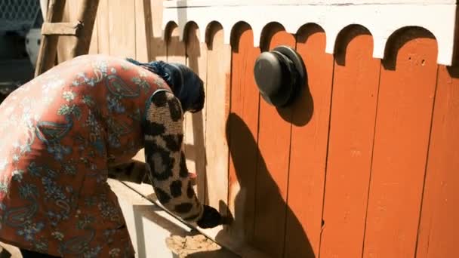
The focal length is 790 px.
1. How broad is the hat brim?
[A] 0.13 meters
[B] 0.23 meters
[B] 0.23 meters
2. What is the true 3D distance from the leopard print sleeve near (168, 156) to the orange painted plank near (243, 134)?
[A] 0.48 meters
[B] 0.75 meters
[A] 0.48 meters
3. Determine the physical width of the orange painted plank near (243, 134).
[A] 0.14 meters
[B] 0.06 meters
[A] 0.14 meters
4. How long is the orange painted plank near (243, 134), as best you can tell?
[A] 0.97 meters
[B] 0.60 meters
[A] 0.97 meters
